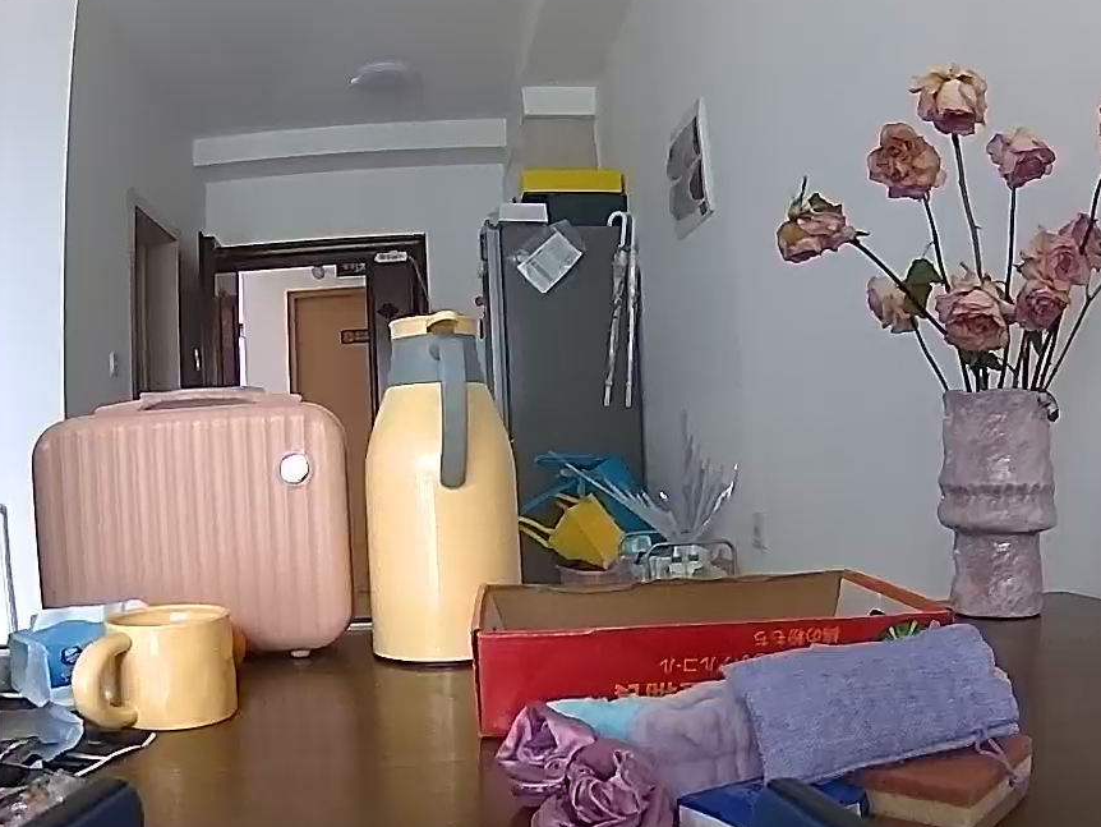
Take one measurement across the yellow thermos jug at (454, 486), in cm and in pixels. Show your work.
Actual span ≈ 13.1 cm
Edges: (365, 491), (514, 483)
Span in the image = √((514 - 365)² + (491 - 483)²) = 149 px
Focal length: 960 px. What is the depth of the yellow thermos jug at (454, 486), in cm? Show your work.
Depth = focal length · actual span / span in the image = 960 · 13.1 / 149 = 84.4 cm
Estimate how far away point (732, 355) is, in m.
2.368
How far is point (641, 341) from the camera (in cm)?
332.6
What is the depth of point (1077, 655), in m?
0.687
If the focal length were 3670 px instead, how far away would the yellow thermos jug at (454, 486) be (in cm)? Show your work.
Depth = focal length · actual span / span in the image = 3670 · 13.1 / 149 = 322.7 cm
